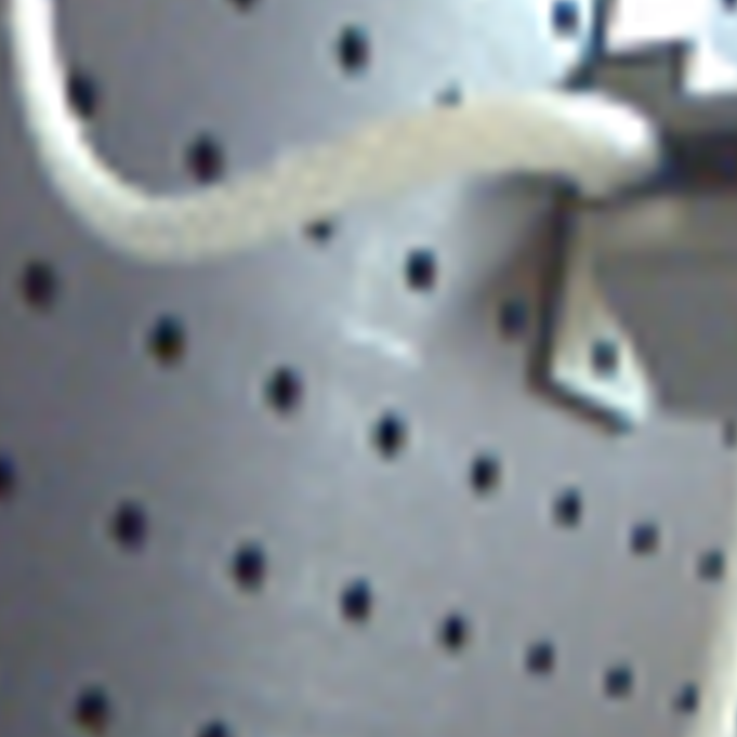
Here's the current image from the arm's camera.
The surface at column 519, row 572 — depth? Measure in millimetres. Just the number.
282
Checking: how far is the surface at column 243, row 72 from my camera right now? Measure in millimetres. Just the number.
239
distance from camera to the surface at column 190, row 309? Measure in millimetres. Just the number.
235
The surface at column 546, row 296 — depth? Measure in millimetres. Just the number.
282
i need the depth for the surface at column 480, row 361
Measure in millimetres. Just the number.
273
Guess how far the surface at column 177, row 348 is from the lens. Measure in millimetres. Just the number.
238
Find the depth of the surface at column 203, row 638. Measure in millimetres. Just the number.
240
